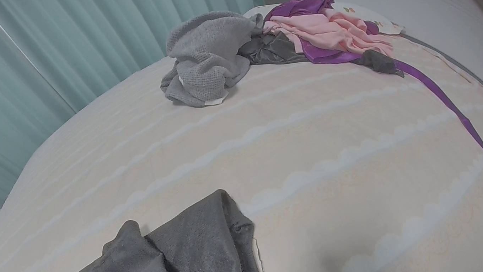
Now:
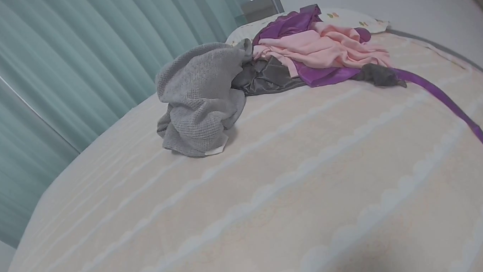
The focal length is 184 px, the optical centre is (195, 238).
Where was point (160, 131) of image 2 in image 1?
[163, 86]
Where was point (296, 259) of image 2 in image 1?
[279, 180]
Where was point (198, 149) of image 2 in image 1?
[198, 98]
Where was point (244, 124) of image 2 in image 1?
[245, 84]
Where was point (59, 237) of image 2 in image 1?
[51, 182]
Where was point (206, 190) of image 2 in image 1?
[202, 130]
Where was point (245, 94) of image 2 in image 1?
[250, 62]
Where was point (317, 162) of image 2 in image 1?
[306, 114]
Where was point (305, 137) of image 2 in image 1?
[299, 97]
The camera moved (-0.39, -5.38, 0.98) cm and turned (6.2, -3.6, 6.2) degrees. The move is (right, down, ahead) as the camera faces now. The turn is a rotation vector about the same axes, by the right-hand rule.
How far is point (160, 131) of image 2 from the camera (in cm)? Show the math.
Match in image 1: (163, 86)
Lens distortion: too large to triangulate
Depth ≈ 35.7 cm
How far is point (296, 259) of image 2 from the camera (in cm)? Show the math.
Match in image 1: (279, 180)
Lens distortion: too large to triangulate
Depth ≈ 12.5 cm
